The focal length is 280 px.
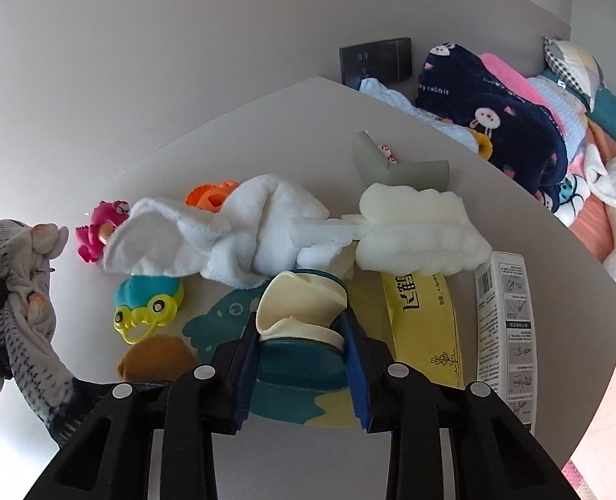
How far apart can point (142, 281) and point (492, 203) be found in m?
0.269

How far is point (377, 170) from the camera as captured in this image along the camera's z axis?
0.191m

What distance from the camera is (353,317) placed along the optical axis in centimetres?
10.8

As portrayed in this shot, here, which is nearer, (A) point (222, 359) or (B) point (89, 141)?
(A) point (222, 359)

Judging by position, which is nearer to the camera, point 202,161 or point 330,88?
point 202,161

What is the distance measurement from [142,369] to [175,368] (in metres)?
0.020

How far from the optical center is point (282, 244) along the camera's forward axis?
0.131 meters

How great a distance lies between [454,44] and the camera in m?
0.333

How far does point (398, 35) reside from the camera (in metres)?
0.370

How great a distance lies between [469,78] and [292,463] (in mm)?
532

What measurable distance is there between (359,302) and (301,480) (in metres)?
0.109

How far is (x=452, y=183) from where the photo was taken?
209 mm

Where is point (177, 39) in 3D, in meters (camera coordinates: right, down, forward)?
(-0.147, -0.240, 0.223)

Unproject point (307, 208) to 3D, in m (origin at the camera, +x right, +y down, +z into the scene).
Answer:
(0.000, -0.021, 0.143)

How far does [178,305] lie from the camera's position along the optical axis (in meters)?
0.166

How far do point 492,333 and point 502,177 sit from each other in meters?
0.162

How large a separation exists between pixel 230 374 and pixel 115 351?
150 mm

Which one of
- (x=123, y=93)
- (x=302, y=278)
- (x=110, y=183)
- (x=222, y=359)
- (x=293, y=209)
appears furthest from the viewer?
(x=110, y=183)

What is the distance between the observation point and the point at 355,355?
88 millimetres

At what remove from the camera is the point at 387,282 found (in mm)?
152

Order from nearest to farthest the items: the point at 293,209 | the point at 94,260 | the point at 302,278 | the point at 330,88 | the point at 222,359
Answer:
1. the point at 222,359
2. the point at 302,278
3. the point at 293,209
4. the point at 94,260
5. the point at 330,88

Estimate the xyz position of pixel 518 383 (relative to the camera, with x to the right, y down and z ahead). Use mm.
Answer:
(107, 67, 98)

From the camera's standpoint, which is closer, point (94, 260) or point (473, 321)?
point (473, 321)
